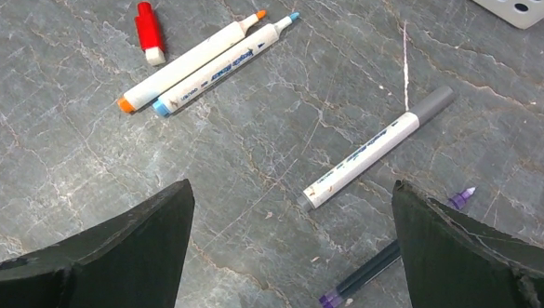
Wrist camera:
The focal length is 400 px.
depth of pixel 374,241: 0.250 m
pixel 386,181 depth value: 0.254 m
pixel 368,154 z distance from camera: 0.246 m
